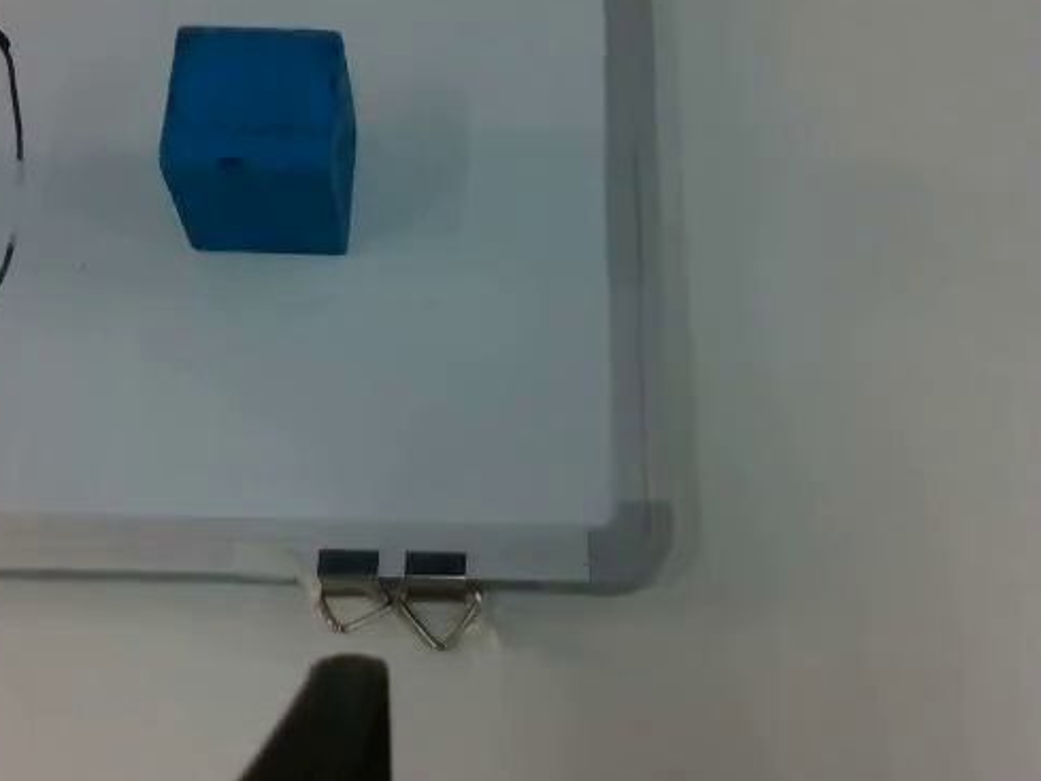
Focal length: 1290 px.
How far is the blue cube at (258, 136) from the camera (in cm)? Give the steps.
Real span: about 6.7 cm
Edges: (255, 252), (262, 31)
Apparent span = sqrt((262 - 255)^2 + (252 - 31)^2) = 221 px
Depth = focal length * real span / apparent span = 1290 * 6.7 / 221 = 39.1 cm
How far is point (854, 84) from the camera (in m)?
0.434
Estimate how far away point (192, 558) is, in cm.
37.4
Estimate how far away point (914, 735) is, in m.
0.349
